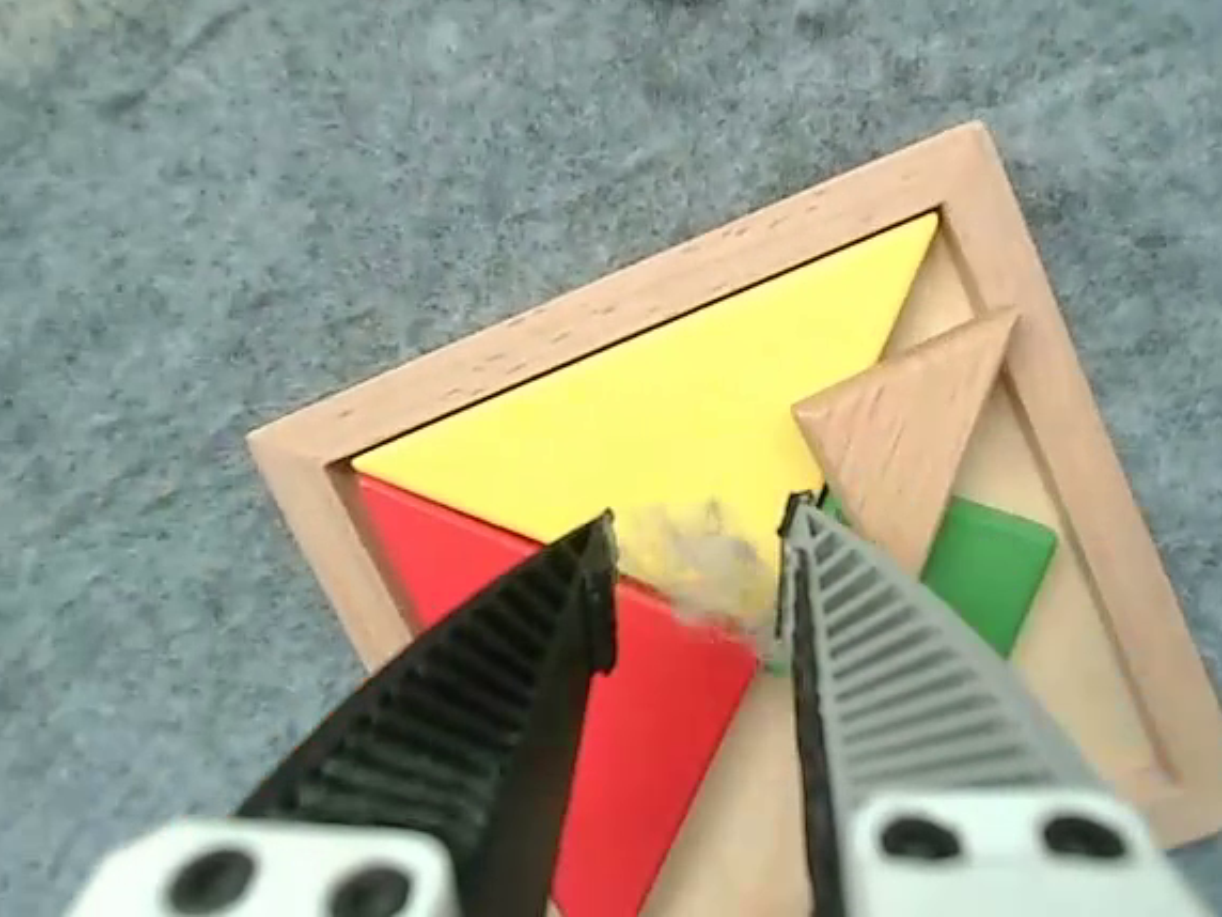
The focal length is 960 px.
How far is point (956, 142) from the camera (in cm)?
13.7
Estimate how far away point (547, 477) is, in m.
0.147
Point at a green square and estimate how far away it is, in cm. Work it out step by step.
Pixel: (983, 565)
Edge pixels: (931, 550), (1035, 595)
Size in pixels = √((1035 − 931)² + (595 − 550)²) = 113 px
True size ≈ 1.7 cm
Depth = focal length × true size / size in pixels = 960 × 1.7 / 113 = 14.4 cm
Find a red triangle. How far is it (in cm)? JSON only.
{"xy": [676, 687], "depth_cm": 15.1}
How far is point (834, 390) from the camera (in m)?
0.140
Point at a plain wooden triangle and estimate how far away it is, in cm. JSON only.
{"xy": [911, 426], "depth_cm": 13.7}
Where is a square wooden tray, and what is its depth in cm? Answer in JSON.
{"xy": [298, 452], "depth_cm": 14.9}
